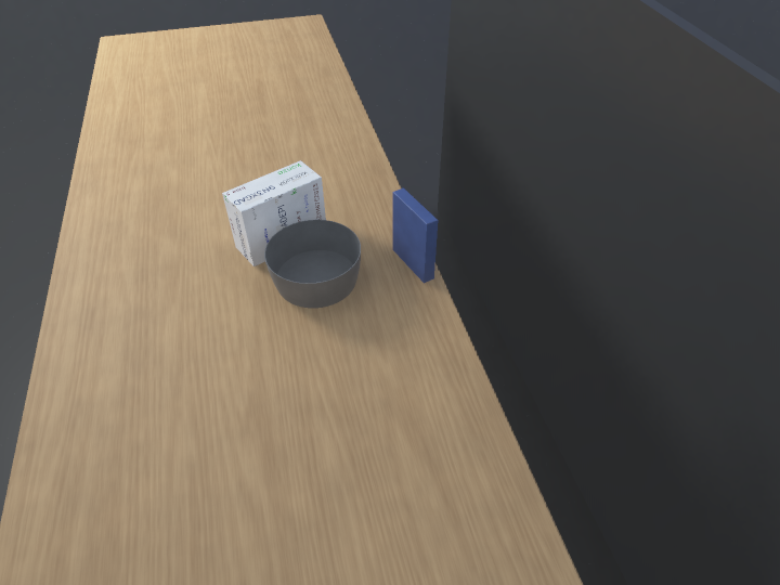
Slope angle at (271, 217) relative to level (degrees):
90 deg
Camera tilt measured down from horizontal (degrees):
46 deg
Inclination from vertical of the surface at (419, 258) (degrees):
0 deg
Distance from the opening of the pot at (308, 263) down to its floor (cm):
4.9cm
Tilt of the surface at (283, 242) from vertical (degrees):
7 deg
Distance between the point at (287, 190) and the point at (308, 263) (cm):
10.6cm
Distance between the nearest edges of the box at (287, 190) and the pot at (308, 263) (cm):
1.2cm
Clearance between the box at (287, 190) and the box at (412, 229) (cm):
10.6cm
